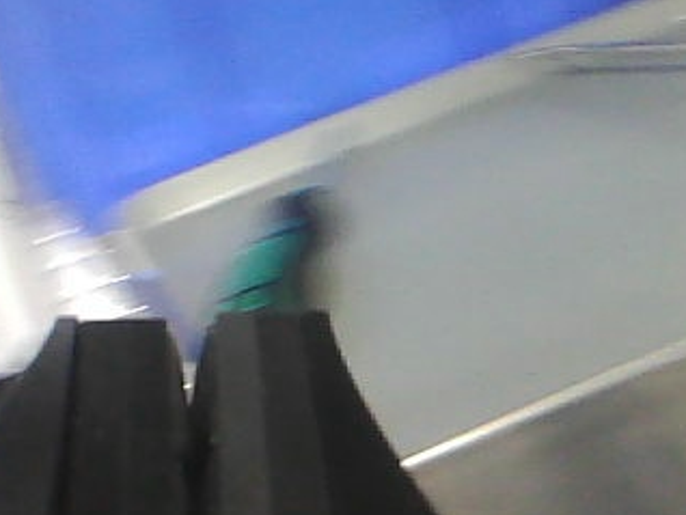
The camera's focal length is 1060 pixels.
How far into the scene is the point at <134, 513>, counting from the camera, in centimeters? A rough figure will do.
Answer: 9 centimeters
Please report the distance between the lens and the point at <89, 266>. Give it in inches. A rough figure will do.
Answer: 18 inches
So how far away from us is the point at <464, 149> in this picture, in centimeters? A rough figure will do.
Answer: 46 centimeters
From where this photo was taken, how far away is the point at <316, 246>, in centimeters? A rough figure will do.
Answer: 38 centimeters
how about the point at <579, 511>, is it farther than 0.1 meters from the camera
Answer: Yes
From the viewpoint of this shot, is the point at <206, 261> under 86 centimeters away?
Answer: Yes
